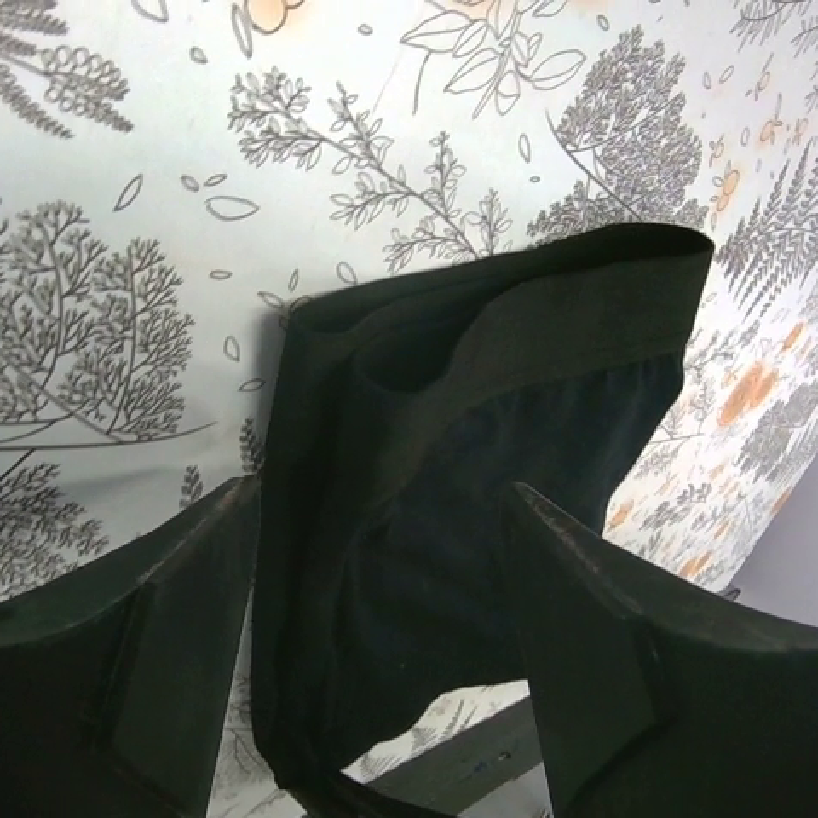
The lateral shift required before the jaws line up with the black fabric at <437, 387> is 15 mm to the right.
The axial distance from the jaws to the black fabric at <437, 387> is 33 mm.
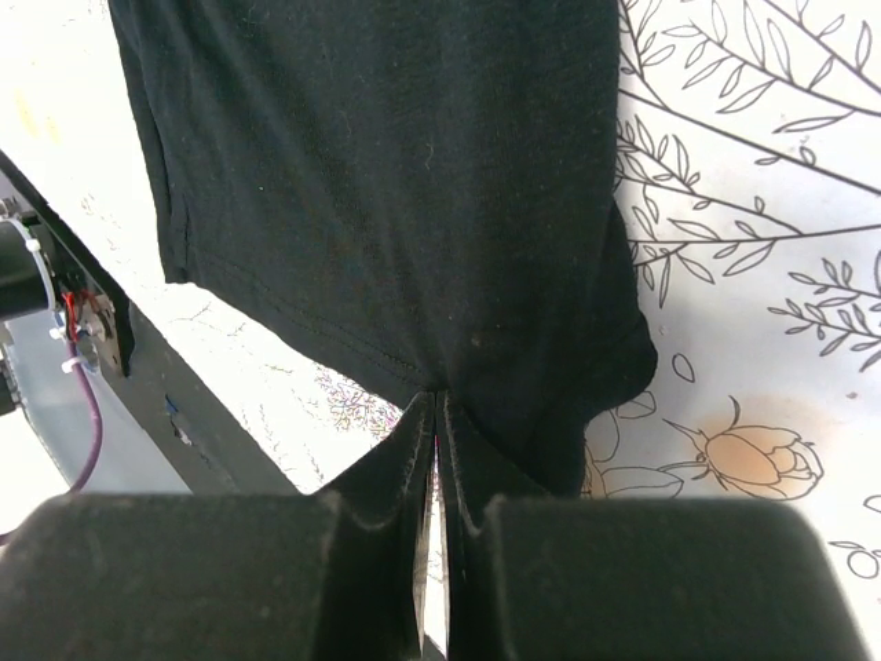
The lateral shift required before the jaws line up with the black fabric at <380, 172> is 14 mm to the left.
The axial distance from the jaws to the black fabric is 37 mm.
